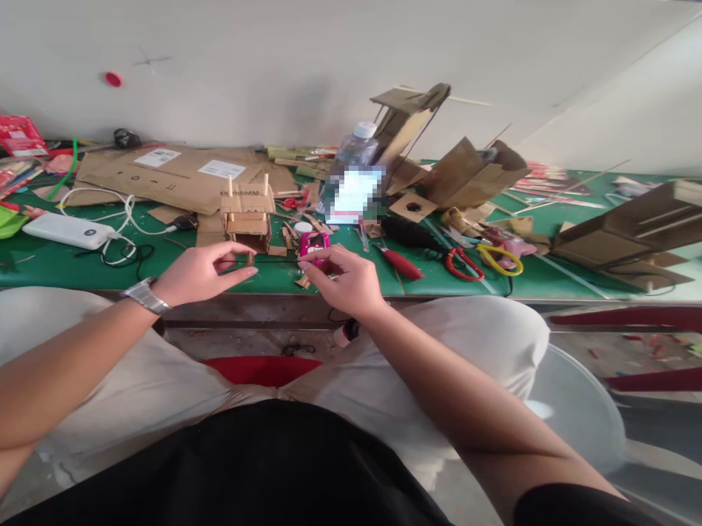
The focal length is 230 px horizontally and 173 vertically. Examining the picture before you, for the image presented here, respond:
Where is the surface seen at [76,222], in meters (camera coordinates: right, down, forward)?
(-0.499, -0.102, 0.299)

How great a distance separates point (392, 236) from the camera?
556 mm

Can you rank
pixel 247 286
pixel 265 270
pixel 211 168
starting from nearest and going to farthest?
pixel 247 286 < pixel 265 270 < pixel 211 168

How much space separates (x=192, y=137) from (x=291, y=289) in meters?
0.676

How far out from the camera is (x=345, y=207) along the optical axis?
51.9cm

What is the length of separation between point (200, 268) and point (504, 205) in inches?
33.14

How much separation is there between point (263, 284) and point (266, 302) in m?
0.733

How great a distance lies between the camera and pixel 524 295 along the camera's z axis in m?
0.591

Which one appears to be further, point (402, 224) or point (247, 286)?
point (402, 224)

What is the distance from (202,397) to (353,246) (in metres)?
0.451

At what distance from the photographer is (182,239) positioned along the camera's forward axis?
39.2 cm

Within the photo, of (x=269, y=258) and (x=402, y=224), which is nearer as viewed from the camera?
(x=269, y=258)

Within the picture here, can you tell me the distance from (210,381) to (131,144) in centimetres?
78.4

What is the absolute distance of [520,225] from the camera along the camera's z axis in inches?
28.39

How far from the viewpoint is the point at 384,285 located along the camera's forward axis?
483 millimetres

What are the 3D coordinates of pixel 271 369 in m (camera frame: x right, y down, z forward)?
(-0.190, 0.353, 0.553)

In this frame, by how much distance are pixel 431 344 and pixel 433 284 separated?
22.7 centimetres

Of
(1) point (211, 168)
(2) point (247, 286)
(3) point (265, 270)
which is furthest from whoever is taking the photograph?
(1) point (211, 168)

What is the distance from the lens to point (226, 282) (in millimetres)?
267

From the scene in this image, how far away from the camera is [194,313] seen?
3.043 feet

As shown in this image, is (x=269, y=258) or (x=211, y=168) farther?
(x=211, y=168)

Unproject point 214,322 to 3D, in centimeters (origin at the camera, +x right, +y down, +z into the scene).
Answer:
(-58.2, 35.6, 90.2)

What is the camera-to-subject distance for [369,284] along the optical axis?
12.20 inches
